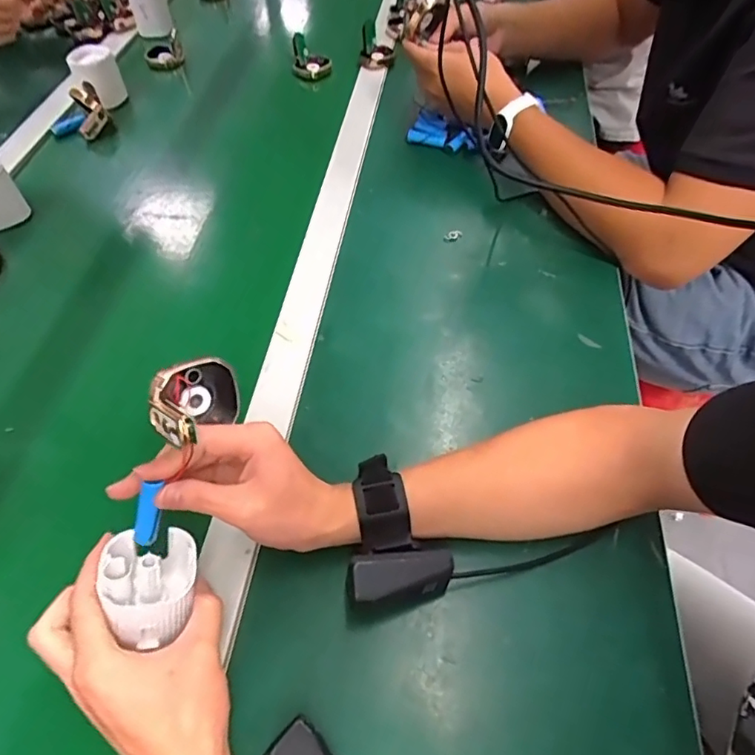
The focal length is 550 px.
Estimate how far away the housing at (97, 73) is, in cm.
80.5
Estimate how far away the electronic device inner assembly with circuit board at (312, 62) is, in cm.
86.8
